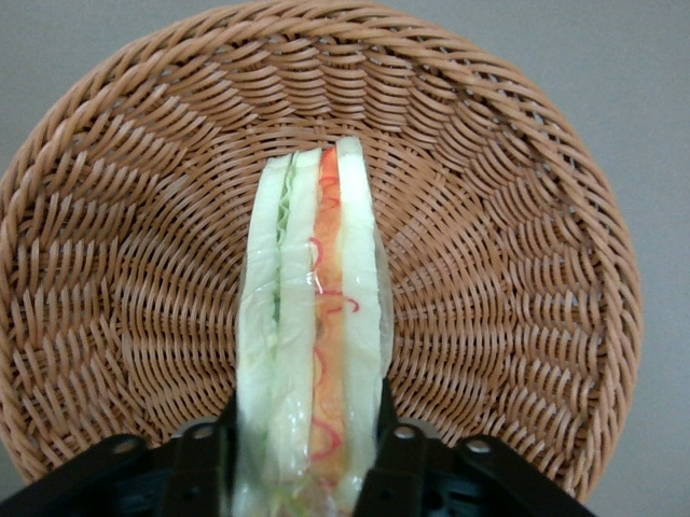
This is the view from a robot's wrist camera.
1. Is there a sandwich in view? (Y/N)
Y.
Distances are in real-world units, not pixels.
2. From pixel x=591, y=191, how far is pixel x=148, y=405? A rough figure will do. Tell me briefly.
About 25 cm.
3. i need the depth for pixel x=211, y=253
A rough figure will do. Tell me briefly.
Approximately 22 cm.
